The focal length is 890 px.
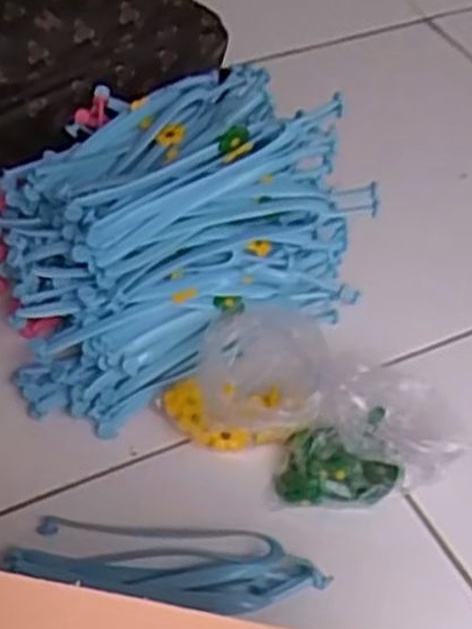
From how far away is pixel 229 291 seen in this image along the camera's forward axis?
64.1 cm

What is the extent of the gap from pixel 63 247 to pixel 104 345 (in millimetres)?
76

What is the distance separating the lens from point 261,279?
640 mm

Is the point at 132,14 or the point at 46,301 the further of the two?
the point at 132,14

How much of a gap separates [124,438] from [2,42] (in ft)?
1.075

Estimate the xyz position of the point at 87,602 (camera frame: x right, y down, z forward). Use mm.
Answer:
(-52, 101, 302)

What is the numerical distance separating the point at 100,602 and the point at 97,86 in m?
0.522

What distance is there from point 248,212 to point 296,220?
0.040 m

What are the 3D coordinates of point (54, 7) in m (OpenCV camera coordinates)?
(-0.145, -0.243, 0.717)

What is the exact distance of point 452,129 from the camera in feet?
3.274

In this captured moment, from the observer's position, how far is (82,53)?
726 mm

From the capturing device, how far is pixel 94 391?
62.5 cm

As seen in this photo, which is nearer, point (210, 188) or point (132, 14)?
point (210, 188)

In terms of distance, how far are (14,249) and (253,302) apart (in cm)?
17.6

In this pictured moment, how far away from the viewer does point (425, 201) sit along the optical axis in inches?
37.94

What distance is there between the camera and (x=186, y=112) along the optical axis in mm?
696

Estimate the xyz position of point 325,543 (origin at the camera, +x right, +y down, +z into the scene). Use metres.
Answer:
(0.062, 0.161, 0.621)

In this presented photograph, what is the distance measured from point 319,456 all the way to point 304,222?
16.6 cm

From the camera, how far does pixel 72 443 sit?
2.054ft

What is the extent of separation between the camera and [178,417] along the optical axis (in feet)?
2.079
